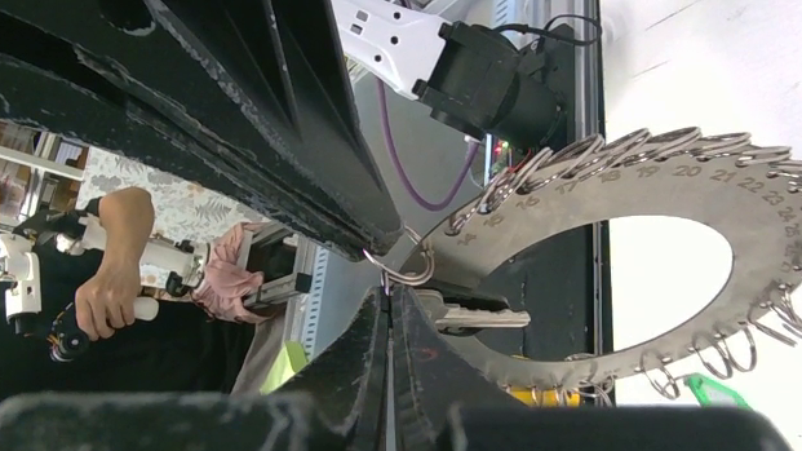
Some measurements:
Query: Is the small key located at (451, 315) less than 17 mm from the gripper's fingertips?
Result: No.
